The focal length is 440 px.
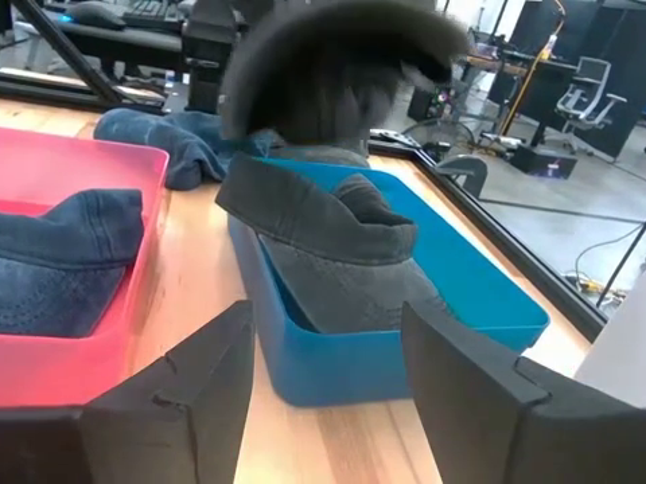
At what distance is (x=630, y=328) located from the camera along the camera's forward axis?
24.4 cm

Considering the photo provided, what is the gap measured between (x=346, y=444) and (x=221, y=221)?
263 mm

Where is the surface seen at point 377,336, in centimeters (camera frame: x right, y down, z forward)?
(3.0, 5.2, 24.3)

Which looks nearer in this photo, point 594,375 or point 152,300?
point 594,375

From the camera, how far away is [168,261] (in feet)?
1.194

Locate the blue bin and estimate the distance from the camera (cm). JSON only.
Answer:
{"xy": [477, 288], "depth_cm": 35.4}

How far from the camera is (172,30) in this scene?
95.9cm

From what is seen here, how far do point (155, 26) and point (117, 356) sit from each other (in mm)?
956

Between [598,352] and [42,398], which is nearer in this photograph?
[42,398]

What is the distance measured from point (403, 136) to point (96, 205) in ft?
2.244

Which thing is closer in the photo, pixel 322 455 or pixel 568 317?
pixel 322 455

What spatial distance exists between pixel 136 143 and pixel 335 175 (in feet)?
0.851

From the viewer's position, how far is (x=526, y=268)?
512 mm

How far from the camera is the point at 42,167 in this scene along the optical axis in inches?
14.83

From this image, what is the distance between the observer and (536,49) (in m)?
4.081

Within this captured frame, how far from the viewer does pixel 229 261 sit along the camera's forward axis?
385mm

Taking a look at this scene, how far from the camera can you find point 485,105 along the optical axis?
4290mm

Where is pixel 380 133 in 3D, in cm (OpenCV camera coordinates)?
(10.8, -20.8, 84.5)
